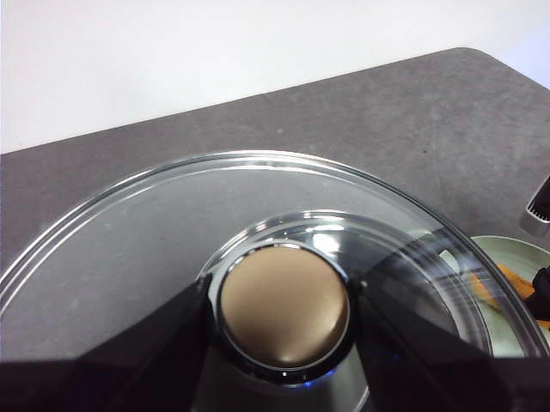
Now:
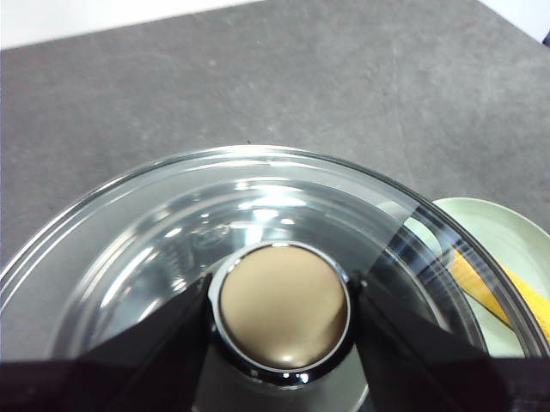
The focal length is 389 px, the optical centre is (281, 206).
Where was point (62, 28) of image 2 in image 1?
[170, 109]
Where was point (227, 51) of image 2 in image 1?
[292, 121]
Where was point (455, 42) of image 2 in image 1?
[490, 106]
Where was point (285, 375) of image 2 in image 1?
moved
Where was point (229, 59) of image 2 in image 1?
[294, 127]
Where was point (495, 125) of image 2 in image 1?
[527, 176]
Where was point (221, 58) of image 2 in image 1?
[287, 127]
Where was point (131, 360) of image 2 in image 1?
on the gripper
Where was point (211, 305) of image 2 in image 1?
moved
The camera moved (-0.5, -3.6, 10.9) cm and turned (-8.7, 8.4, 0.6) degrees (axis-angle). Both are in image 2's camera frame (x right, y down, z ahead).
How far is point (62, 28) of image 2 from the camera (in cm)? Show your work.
Match in image 1: (170, 109)
Lens distortion: small
With the camera's turn undone = (170, 109) rotated by (8.7, -8.4, -0.6) degrees = (96, 37)
Parallax in x = 96 − 62 = 34 px
Pixels from centre = 96 − 281 = -185 px
Depth = (focal length × move right − pixels from centre × move ahead) ÷ parallax = (389 × (-0.5) − (-185) × 10.9) ÷ 34 = (-194.5 − (-2016.5)) ÷ 34 = 1822 ÷ 34 = 53.6 cm
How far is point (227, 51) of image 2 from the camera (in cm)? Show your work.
Match in image 1: (292, 121)
Lens distortion: small
With the camera's turn undone = (292, 121) rotated by (8.7, -8.4, -0.6) degrees = (233, 56)
Parallax in x = 233 − 227 = 6 px, too small to triangulate
Depth ≈ 59.4 cm
